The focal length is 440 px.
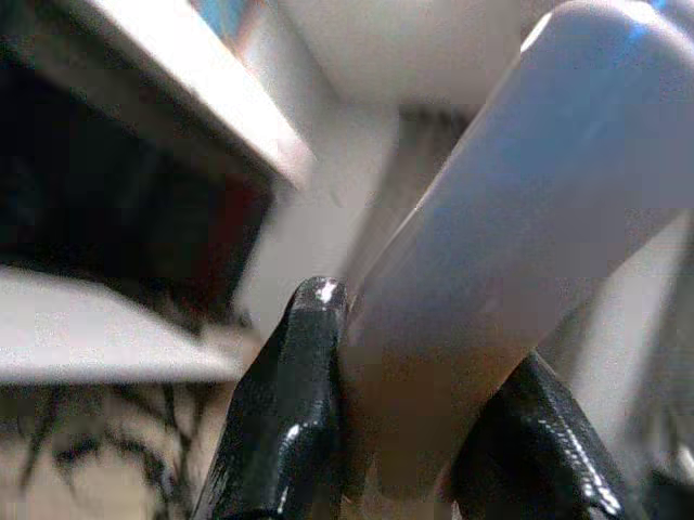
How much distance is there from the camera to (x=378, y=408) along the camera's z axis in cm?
6.2

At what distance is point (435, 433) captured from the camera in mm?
62

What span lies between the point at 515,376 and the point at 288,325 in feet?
0.108

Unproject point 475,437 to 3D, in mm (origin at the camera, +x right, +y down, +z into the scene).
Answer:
(18, 25, 61)

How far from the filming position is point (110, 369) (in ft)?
2.652

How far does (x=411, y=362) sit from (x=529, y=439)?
0.055ft

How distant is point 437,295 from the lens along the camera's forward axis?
5.5 cm

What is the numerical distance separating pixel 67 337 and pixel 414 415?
976mm

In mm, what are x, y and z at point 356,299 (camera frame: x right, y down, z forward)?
(2, 7, 67)

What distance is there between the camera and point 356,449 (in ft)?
0.205

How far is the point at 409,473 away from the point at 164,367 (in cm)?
90.0

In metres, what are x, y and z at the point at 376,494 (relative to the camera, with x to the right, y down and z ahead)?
(0.005, 0.037, 0.067)

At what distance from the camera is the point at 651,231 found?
0.063m

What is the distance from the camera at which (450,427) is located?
0.203ft

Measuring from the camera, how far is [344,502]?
2.70 inches

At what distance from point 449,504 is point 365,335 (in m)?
0.033

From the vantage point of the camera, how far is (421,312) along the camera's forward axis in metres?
0.057

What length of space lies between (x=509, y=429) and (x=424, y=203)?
0.099 ft
